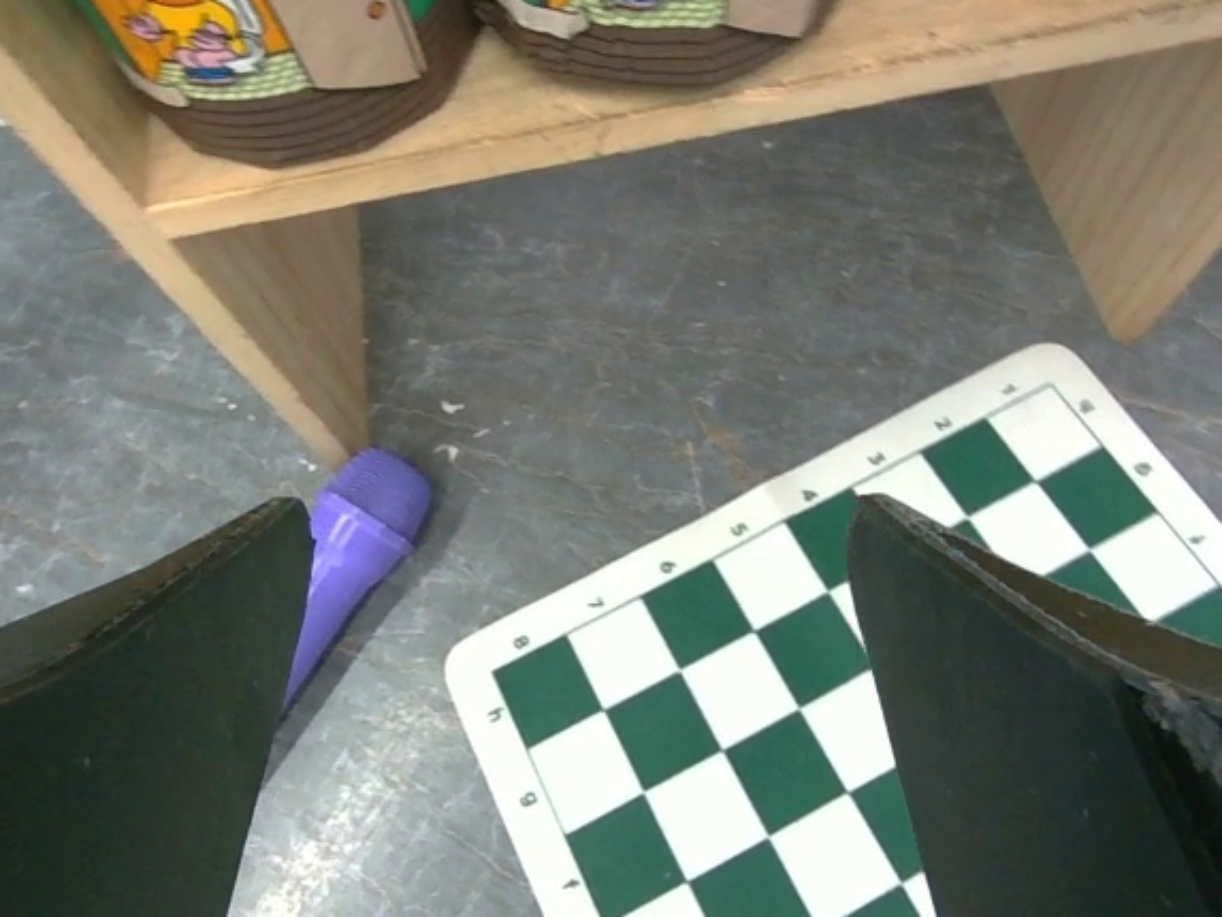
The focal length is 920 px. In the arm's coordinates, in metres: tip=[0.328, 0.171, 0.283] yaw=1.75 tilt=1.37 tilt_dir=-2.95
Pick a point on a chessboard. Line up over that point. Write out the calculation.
Chessboard: pixel (668, 704)
Going straight down, the gripper lands at: (644, 749)
Offset right in the picture ≈ 0.010 m
Offset up in the picture ≈ 0.018 m
Picture right, in the arm's axes = (cos(yaw), sin(yaw)) = (cos(1.75), sin(1.75)) = (-0.178, 0.984)
Picture up, in the arm's axes = (-sin(yaw), cos(yaw)) = (-0.984, -0.178)
Move = offset right * picture right + offset up * picture up = 0.010 * (-0.178, 0.984) + 0.018 * (-0.984, -0.178) = (-0.019, 0.007) m
Target = tip + move = (0.328, 0.171) + (-0.019, 0.007) = (0.309, 0.178) m
Distance to move = sqrt((-0.019)^2 + 0.007^2) = 0.02025 m
Lined up before moving (within 0.02 m)? 0.02025 >= 0.02, so no
